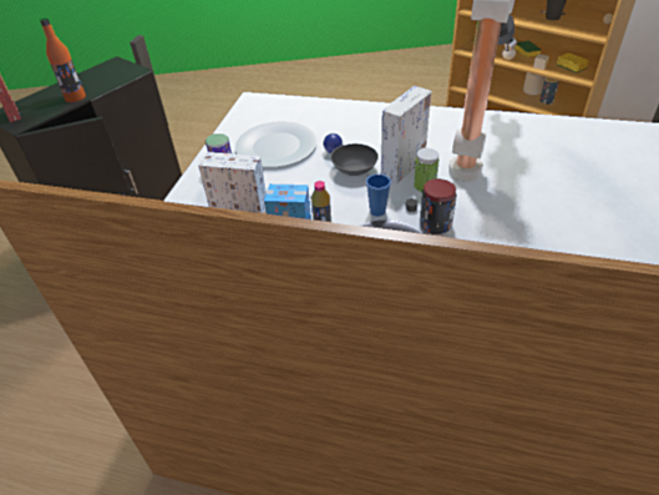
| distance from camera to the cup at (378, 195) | 4.6 feet |
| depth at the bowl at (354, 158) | 5.5 feet |
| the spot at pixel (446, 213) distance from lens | 4.5 feet |
